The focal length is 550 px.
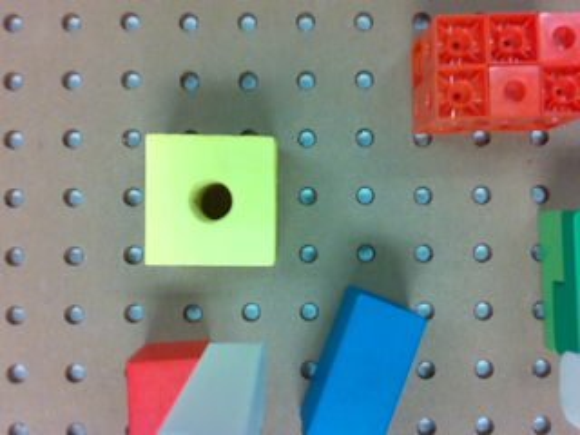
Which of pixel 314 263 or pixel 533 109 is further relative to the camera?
pixel 314 263

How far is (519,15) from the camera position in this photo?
20.7 centimetres

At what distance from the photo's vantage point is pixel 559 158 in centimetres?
24.5

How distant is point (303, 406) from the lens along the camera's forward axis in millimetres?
237

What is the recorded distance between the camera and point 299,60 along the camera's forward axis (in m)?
0.24

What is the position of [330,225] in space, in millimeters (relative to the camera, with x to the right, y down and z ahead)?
(17, 4, 243)

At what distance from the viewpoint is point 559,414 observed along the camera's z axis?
24.5cm

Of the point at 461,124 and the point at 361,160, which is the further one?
the point at 361,160

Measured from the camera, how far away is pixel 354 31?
24.4 centimetres

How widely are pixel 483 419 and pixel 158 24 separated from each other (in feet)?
0.73

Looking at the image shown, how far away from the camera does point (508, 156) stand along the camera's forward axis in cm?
24.4

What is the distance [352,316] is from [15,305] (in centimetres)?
14.5

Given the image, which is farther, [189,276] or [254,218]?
[189,276]

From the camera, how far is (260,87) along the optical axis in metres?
0.24

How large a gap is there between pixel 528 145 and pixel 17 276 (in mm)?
229

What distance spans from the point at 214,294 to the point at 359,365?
7.0 centimetres

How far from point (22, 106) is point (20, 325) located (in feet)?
0.31

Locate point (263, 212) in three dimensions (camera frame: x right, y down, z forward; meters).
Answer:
(-0.011, -0.001, 0.213)

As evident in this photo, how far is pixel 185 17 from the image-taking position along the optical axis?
0.800 ft

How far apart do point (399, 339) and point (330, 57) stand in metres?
0.12

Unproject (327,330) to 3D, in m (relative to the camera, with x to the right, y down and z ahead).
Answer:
(0.016, 0.050, 0.243)
